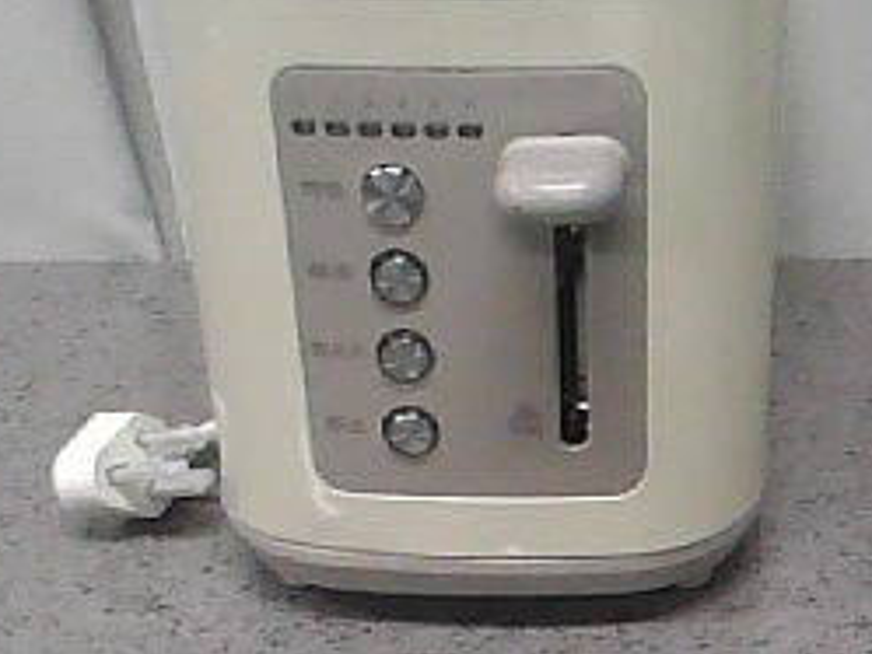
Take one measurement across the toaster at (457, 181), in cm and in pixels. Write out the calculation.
True size ≈ 14.0 cm
Edges: (180, 181), (772, 181)
Size in pixels = 772 - 180 = 592 px
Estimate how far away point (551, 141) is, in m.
0.380
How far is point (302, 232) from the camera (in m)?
0.398
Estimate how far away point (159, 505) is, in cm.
49.9
